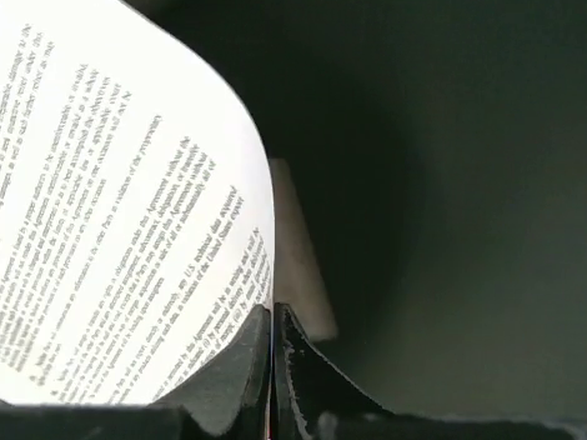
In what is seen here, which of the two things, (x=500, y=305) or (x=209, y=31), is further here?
(x=209, y=31)

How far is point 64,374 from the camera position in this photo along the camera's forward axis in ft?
0.760

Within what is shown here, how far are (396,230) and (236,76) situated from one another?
0.119 metres

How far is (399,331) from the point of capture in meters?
0.244

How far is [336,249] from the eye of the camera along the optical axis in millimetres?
253

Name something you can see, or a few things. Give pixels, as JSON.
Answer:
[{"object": "curling sheets", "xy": [48, 206]}]

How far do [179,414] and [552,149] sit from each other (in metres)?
0.221

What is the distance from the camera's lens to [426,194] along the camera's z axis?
0.235m

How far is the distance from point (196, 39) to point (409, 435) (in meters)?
0.278

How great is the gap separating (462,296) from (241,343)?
0.155m

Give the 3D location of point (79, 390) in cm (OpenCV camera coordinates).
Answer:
(-10.5, 8.3, 23.2)

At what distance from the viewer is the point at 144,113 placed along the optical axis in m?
0.171

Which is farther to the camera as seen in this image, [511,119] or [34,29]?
[511,119]

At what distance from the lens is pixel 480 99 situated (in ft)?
0.733

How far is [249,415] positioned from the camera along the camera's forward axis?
0.070 metres

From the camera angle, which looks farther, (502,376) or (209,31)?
(209,31)

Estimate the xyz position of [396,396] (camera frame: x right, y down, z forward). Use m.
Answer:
(0.053, 0.091, 0.247)

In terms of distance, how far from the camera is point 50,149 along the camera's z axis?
0.183 metres
